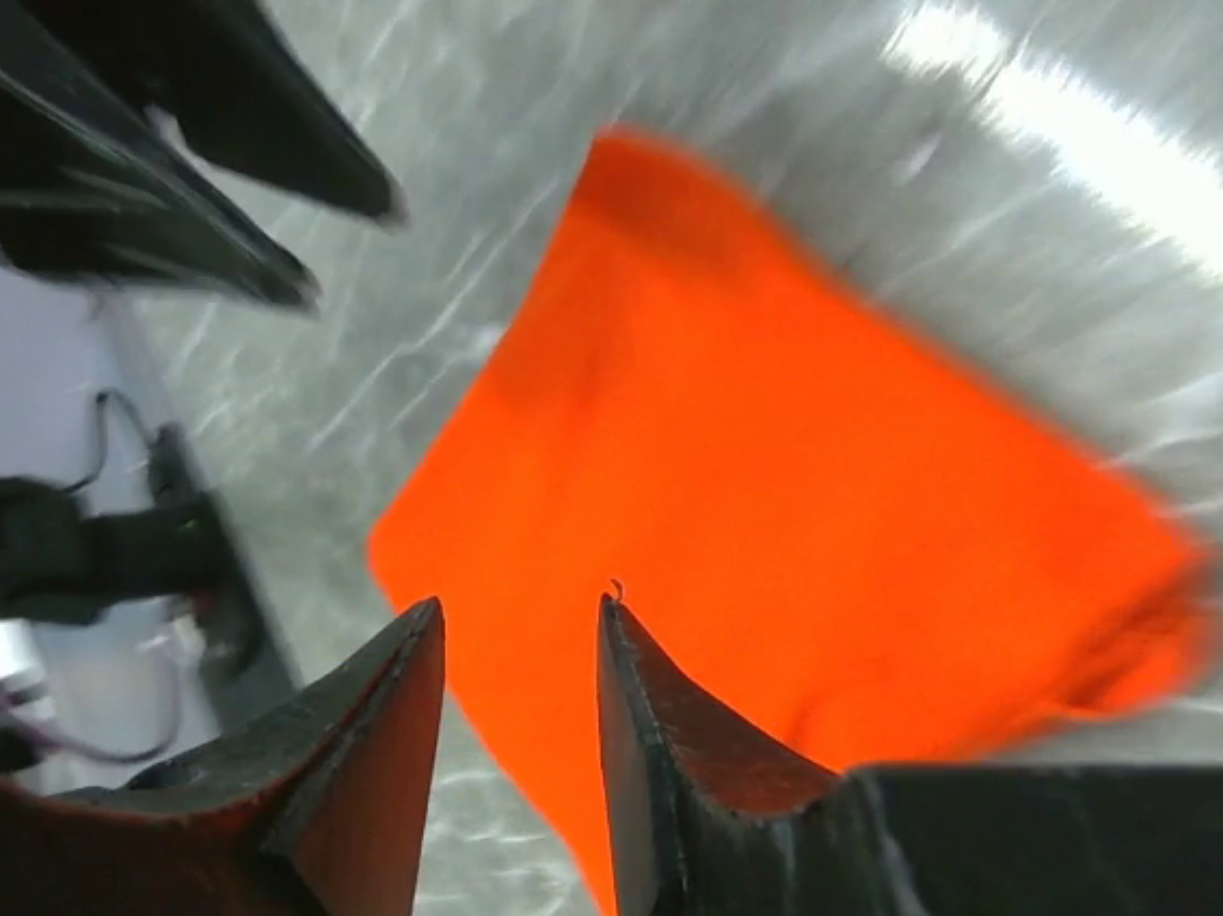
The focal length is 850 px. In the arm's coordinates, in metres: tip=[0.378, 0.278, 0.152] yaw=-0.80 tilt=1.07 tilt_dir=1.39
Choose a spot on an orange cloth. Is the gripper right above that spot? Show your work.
Orange cloth: pixel (904, 573)
Where the gripper would land: (858, 559)
Error right in the picture ≈ 0.013 m
Error up in the picture ≈ -0.003 m
Picture right, in the arm's axes = (cos(yaw), sin(yaw)) = (cos(-0.80), sin(-0.80)) = (0.697, -0.717)
Picture up, in the arm's axes = (-sin(yaw), cos(yaw)) = (0.717, 0.697)
Move = error right × picture right + error up × picture up = 0.013 × (0.697, -0.717) + (-0.003) × (0.717, 0.697) = (0.007, -0.011) m
Goal = tip + move = (0.378, 0.278) + (0.007, -0.011) = (0.385, 0.267) m
Distance to move = √(0.007² + (-0.011)²) = 0.013 m
Lined up (within 0.02 m)? 0.013 < 0.02, so yes
